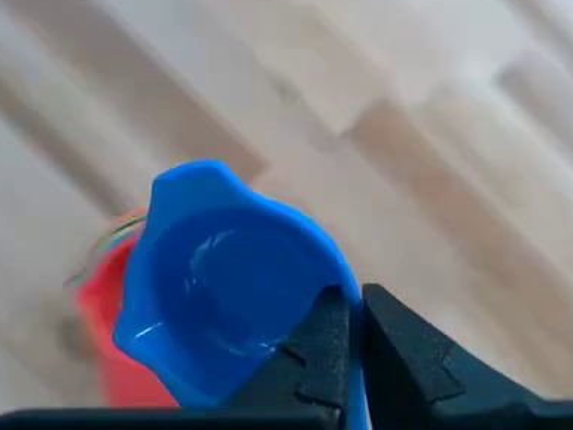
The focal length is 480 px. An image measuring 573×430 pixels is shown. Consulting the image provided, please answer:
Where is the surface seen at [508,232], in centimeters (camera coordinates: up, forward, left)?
(-1.1, 29.6, -13.9)

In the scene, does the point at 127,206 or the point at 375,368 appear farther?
the point at 127,206

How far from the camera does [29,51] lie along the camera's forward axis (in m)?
0.288

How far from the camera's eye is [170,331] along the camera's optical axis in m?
0.120

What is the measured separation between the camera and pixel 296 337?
0.078m

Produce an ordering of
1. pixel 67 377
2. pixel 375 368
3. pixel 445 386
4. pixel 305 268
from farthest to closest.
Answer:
pixel 67 377 > pixel 305 268 > pixel 375 368 > pixel 445 386

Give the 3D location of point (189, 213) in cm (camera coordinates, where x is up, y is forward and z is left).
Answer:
(0.0, 11.0, 2.2)

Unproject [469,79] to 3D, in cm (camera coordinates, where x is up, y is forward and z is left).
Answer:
(8.4, 29.5, -11.4)

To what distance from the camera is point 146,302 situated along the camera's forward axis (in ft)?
0.381

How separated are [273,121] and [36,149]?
5.48 inches

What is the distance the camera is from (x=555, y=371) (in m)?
0.296

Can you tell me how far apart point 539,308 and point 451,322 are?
58 mm

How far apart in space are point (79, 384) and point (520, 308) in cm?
27.2

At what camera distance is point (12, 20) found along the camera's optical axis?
28.8 centimetres

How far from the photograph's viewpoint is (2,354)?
0.286m

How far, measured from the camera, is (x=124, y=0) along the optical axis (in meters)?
0.290

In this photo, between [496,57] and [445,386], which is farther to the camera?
[496,57]

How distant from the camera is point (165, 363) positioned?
11.7 centimetres

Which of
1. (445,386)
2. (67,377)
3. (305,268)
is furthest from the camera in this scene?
(67,377)

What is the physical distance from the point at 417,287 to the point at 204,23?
205 mm

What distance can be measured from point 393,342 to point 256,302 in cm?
5.4

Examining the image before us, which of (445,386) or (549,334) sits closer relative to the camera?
(445,386)

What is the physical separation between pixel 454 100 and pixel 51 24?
0.245 metres
